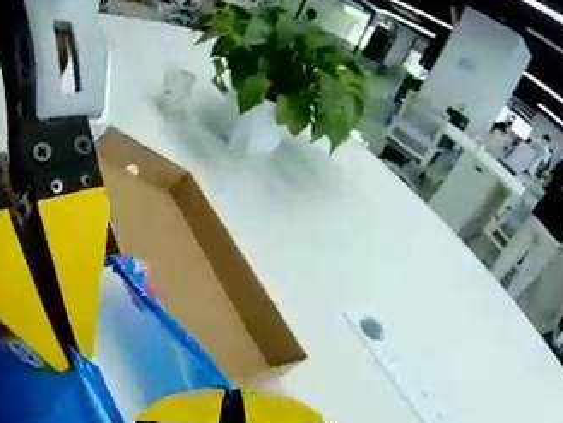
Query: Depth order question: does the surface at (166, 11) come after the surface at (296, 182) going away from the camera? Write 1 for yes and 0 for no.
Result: 1
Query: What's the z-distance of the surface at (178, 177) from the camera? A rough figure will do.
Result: Depth: 0.48 m.
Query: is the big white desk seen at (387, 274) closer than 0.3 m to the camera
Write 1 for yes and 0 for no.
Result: 0
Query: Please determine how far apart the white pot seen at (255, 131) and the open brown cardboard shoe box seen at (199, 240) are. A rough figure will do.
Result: The distance is about 0.34 m.
